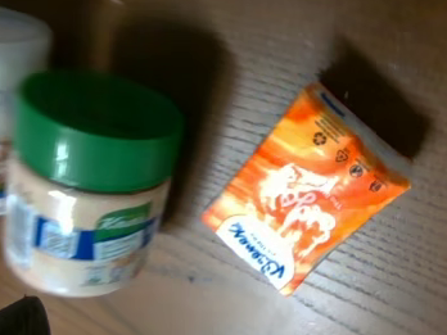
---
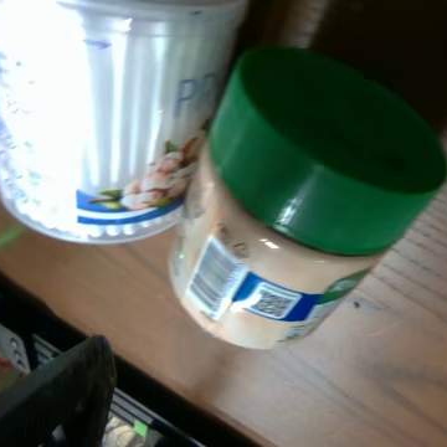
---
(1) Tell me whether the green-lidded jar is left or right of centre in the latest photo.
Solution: Right
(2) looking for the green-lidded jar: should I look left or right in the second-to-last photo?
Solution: Left
